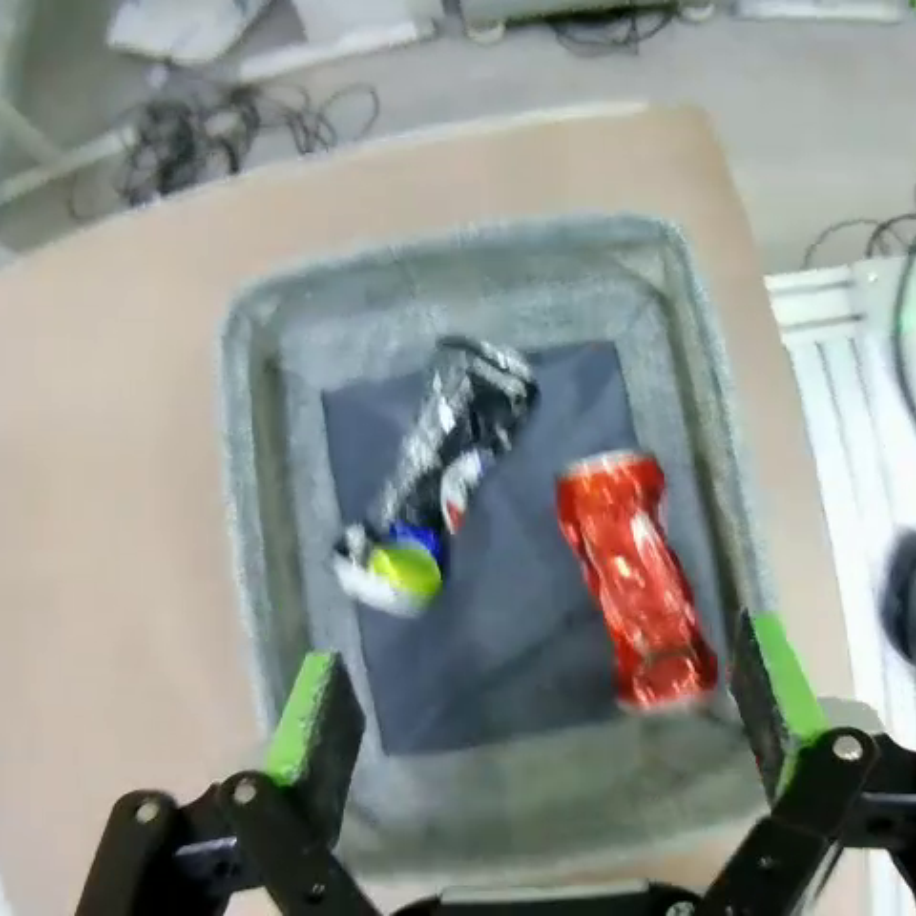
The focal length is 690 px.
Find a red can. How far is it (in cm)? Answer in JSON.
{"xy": [636, 592], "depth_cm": 31.4}
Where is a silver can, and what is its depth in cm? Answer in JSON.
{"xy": [445, 449], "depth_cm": 31.6}
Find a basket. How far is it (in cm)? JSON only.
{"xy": [264, 478], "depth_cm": 30.8}
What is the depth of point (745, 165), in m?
1.219
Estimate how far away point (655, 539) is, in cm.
31.8
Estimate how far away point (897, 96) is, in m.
1.236
